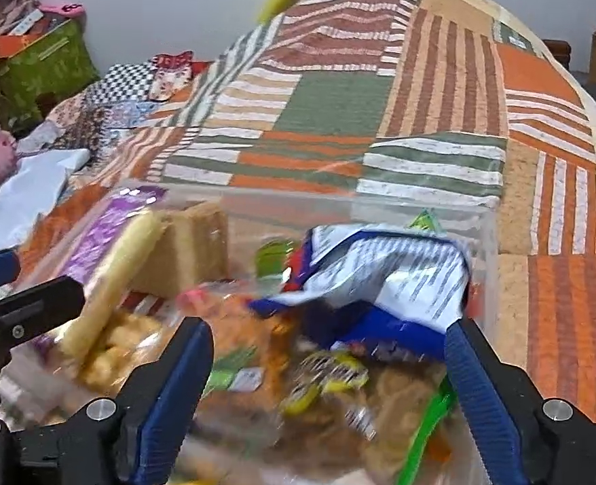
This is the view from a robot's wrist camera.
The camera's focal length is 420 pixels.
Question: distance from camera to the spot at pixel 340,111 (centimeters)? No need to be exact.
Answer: 42 centimeters

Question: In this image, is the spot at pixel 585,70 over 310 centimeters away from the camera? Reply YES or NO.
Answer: NO

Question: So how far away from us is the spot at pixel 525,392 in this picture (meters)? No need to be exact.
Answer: 0.08 meters

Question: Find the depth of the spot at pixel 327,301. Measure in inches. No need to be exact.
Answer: 6 inches

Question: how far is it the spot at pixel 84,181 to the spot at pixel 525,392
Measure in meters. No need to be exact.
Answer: 0.85 meters

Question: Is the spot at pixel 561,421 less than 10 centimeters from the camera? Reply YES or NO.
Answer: YES

